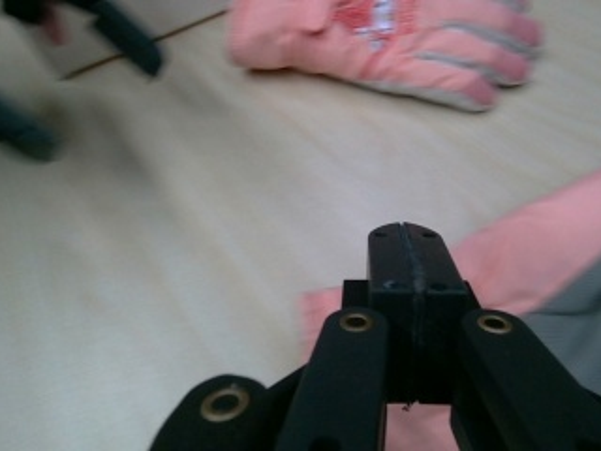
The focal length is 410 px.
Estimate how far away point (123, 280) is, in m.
0.208
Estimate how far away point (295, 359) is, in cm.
18.2
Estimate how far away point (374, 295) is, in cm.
7.7
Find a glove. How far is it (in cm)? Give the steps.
Location: (434, 51)
Edges: (231, 55), (532, 55)
Span in the image = 532 − 231 = 301 px
True span ≈ 20.8 cm
Depth = focal length × true span / span in the image = 410 × 20.8 / 301 = 28.3 cm
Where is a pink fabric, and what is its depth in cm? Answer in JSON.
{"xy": [519, 260], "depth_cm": 15.5}
